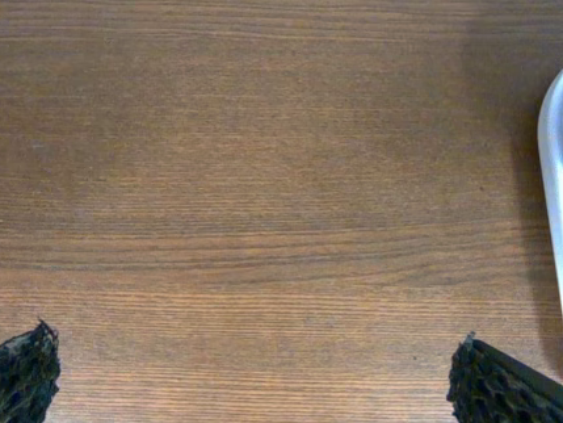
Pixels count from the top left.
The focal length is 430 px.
More than 49 cm between the camera and the bare wooden table seen at x=183, y=168?
no
Is the point at x=36, y=195 more distant from the camera than 50 cm?
no
Not the pixel distance, the real one: how far is the point at x=428, y=233 from the bare wooden table seen at x=183, y=168? Measure in centimeters.
approx. 16.3 cm
does the camera sit more than 10 cm from the point at x=229, y=351
yes
How far is it from the point at x=394, y=204 over to the point at x=38, y=288? Measure in centimeters.
approx. 23.0 cm
Find the depth of the point at x=89, y=251. Measure in centimeters.
approx. 26.4 cm
How much distance lies between the point at x=491, y=319 and the point at x=229, y=351, point to point? Measure in centimeters.
approx. 15.9 cm
The point at x=89, y=251 and the point at x=36, y=195: distance? Measure in centimeters.
approx. 5.4 cm
